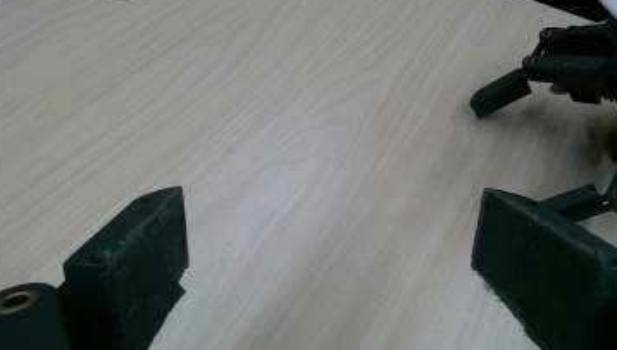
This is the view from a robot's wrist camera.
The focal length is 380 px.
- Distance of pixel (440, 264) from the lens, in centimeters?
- around 22.8 cm
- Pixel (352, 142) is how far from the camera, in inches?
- around 11.1 in
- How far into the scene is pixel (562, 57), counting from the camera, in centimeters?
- around 25.8 cm
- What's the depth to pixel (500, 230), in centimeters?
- around 8.6 cm
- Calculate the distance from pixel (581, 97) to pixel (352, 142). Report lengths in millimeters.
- around 161 mm
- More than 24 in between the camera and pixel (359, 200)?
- no
